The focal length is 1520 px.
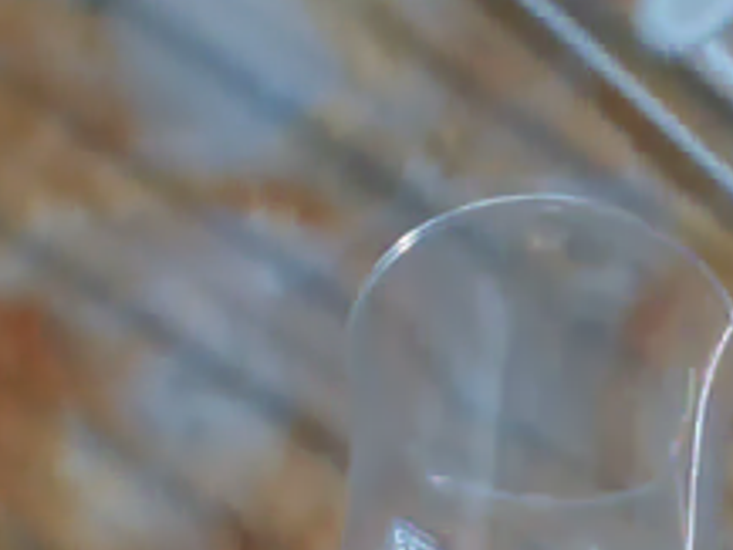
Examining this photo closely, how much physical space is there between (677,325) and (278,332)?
0.434ft

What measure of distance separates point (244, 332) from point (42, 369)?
0.066m

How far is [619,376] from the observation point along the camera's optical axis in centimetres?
44.9

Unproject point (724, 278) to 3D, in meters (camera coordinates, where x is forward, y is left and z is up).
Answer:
(0.492, -0.117, -0.001)

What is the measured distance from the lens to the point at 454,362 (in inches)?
17.74

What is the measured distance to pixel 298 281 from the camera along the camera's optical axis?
0.502 metres

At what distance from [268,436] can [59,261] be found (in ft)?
0.290

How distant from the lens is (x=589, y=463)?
447 mm

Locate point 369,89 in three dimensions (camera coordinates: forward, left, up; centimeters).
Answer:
(49.5, -0.1, 6.0)

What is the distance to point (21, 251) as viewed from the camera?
0.507 m

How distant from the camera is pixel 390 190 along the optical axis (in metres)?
0.497

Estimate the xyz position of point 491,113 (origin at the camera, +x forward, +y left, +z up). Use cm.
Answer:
(49.3, -4.0, 5.3)

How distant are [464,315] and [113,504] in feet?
0.463

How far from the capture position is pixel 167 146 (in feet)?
1.644

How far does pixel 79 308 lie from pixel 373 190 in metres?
0.103

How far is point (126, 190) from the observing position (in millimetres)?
503

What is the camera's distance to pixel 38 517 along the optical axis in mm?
515

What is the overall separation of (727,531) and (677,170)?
0.398 ft
